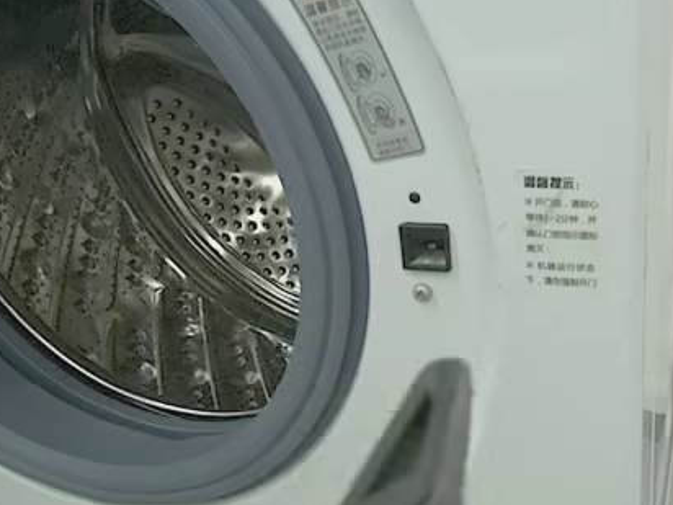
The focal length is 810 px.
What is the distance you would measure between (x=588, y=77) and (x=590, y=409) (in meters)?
0.143

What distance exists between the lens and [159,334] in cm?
80.6

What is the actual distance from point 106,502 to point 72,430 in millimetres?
55

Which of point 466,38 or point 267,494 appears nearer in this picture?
point 466,38

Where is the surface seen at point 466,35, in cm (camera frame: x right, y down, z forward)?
(4.8, -8.1, 30.6)

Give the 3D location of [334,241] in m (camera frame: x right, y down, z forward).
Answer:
(0.000, -0.005, 0.383)

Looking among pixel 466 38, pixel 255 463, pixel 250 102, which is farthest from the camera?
pixel 255 463

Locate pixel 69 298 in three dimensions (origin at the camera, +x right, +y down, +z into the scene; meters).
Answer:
(-0.226, 0.042, 0.789)

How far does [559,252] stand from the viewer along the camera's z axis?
12.58 inches

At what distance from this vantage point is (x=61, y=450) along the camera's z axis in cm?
52.7

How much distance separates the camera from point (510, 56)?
0.302m

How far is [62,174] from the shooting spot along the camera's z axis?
2.724ft

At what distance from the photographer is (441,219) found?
14.09 inches

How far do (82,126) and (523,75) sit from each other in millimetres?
624

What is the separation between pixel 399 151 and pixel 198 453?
0.233 metres

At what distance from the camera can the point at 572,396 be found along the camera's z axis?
34.0cm

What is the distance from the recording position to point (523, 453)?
361mm

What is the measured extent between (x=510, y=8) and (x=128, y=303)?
1.957ft

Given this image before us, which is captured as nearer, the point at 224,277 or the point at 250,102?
the point at 250,102

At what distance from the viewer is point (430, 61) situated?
0.330 metres

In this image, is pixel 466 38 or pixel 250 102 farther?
pixel 250 102

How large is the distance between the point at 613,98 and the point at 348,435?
0.226m

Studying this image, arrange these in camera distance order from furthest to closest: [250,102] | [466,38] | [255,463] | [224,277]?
[224,277]
[255,463]
[250,102]
[466,38]
